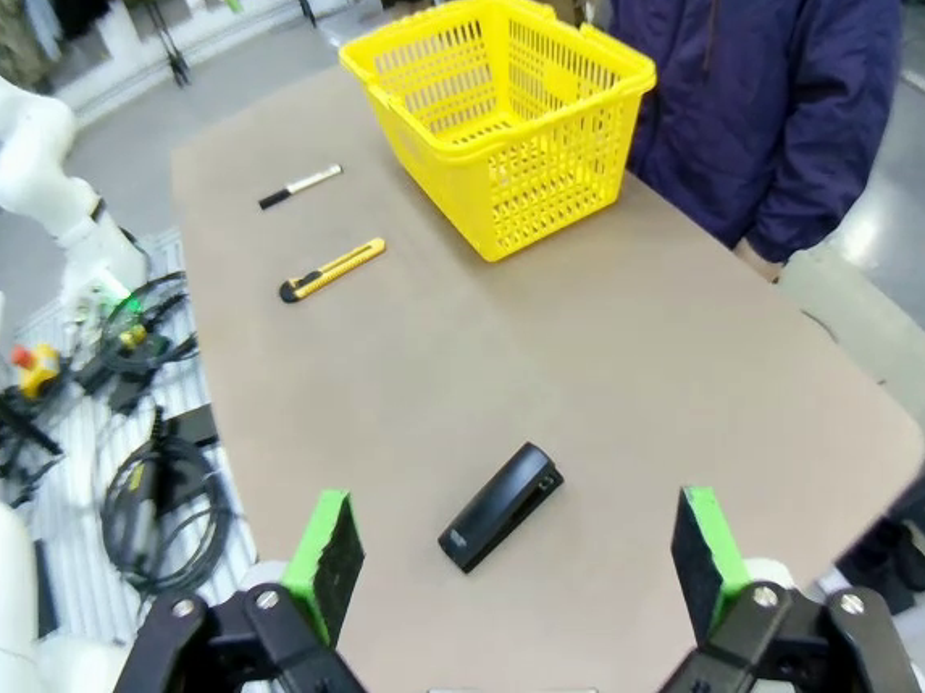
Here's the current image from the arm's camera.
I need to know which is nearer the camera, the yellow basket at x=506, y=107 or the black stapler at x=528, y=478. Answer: the black stapler
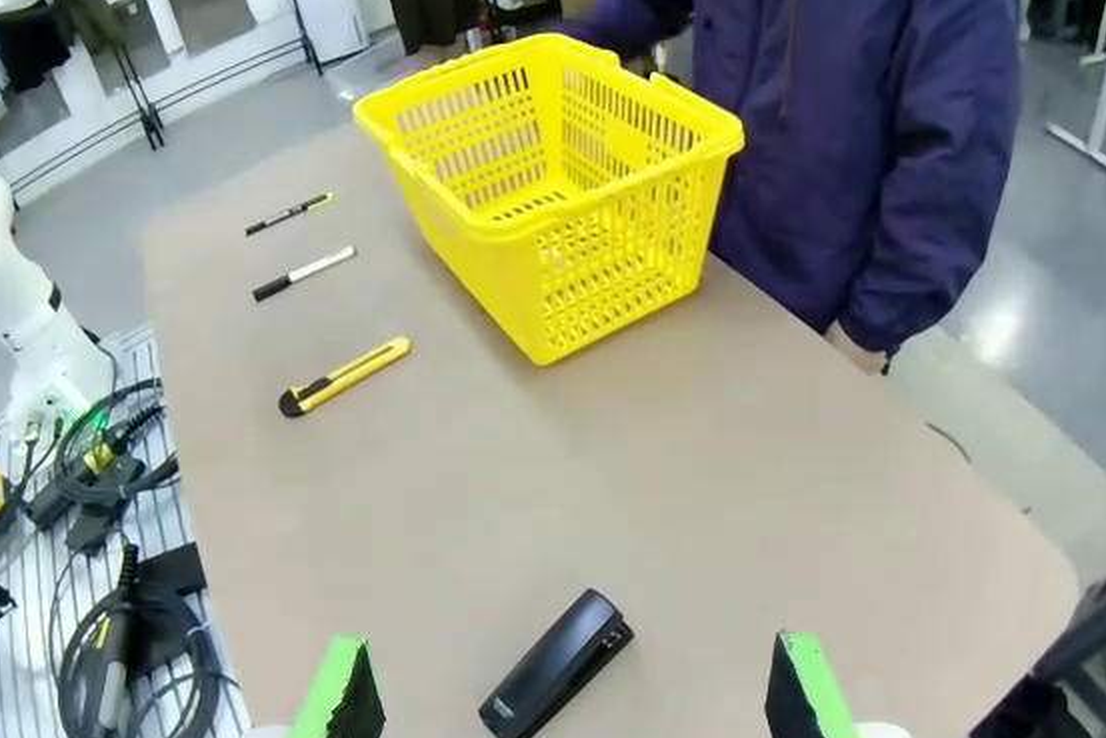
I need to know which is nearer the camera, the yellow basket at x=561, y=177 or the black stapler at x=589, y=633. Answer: the black stapler
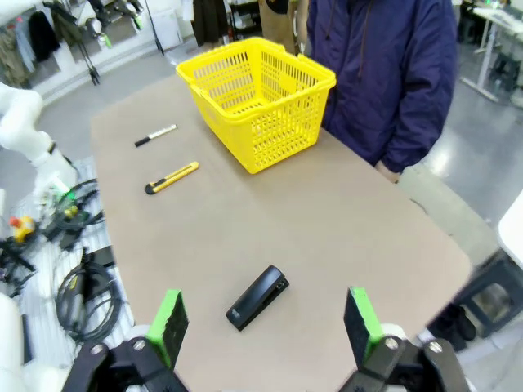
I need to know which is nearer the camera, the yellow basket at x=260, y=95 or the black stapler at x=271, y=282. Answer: the black stapler
